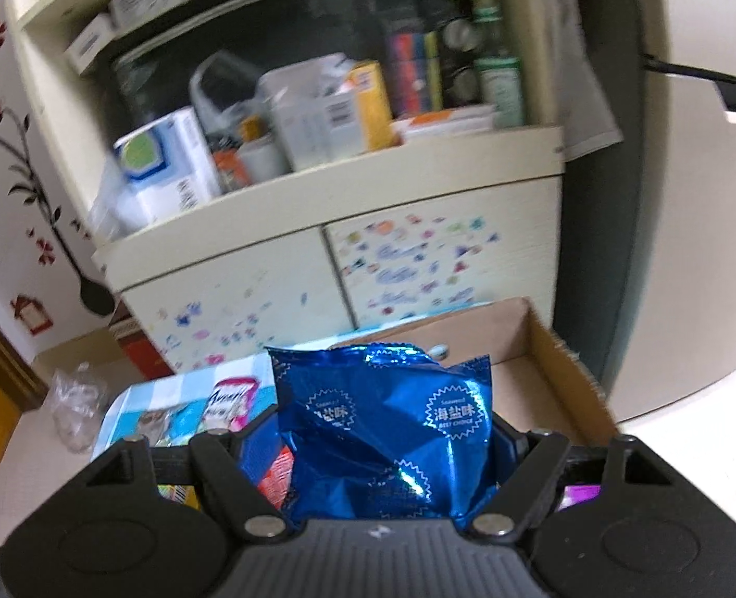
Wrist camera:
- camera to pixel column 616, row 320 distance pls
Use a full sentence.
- The estimated depth of pixel column 616, row 320 from the camera is 438 millimeters.
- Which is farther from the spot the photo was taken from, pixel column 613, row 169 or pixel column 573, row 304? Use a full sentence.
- Between pixel column 613, row 169 and pixel column 573, row 304, the one lying at greater depth is pixel column 573, row 304.
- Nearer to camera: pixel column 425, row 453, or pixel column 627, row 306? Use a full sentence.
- Between pixel column 425, row 453 and pixel column 627, row 306, the lens is nearest to pixel column 425, row 453.
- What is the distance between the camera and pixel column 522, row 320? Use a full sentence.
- Judging by eye, pixel column 522, row 320 is 342 millimeters from the camera.
